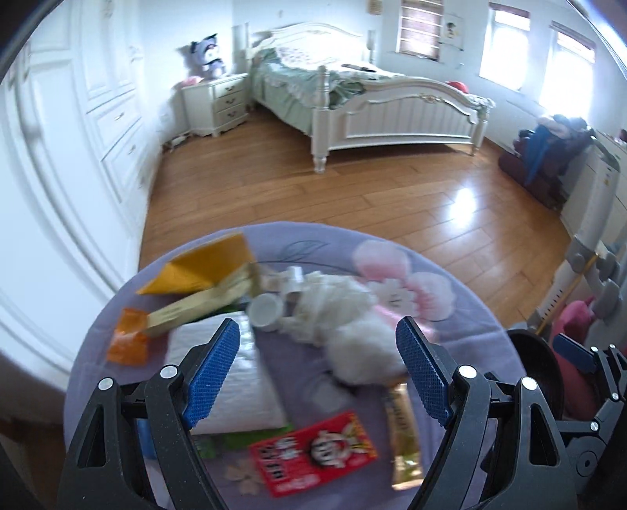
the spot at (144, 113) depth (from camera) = 120.4 cm
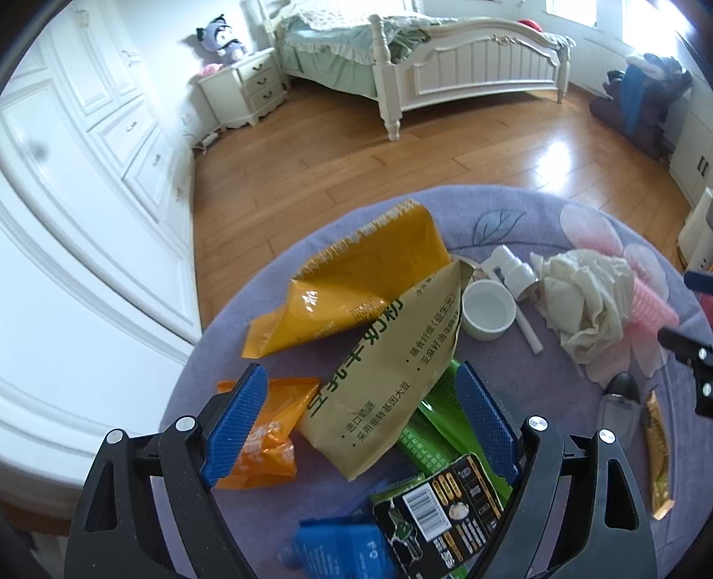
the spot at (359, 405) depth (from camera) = 12.8 cm
